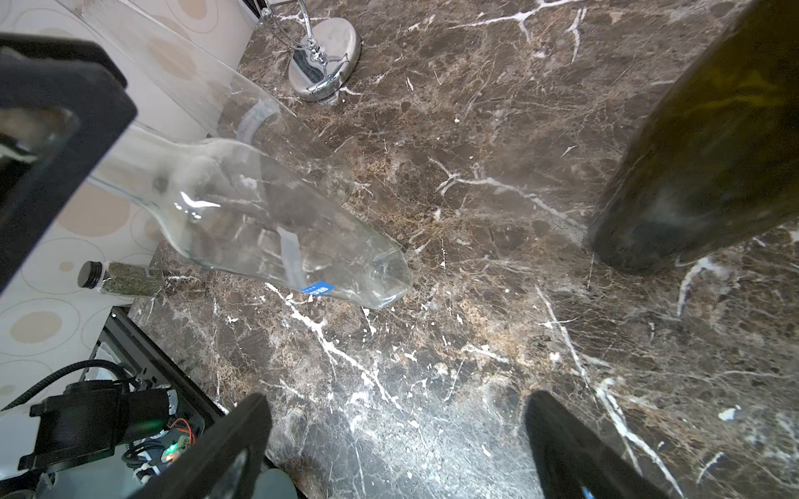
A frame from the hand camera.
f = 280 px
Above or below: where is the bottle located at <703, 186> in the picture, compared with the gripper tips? above
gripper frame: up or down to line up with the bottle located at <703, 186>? up
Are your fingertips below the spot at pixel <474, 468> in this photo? no
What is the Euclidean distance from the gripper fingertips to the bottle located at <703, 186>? 157 millimeters
